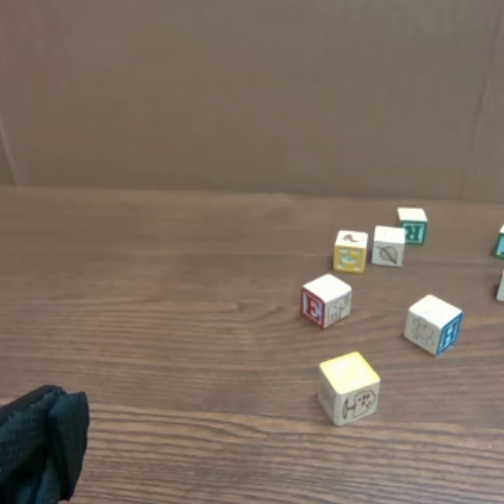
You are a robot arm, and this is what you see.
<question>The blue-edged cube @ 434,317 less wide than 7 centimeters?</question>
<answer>yep</answer>
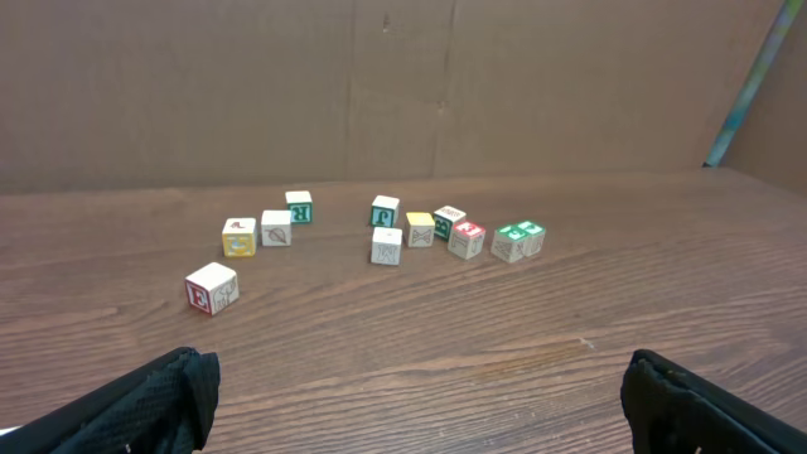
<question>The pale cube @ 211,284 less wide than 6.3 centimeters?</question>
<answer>yep</answer>
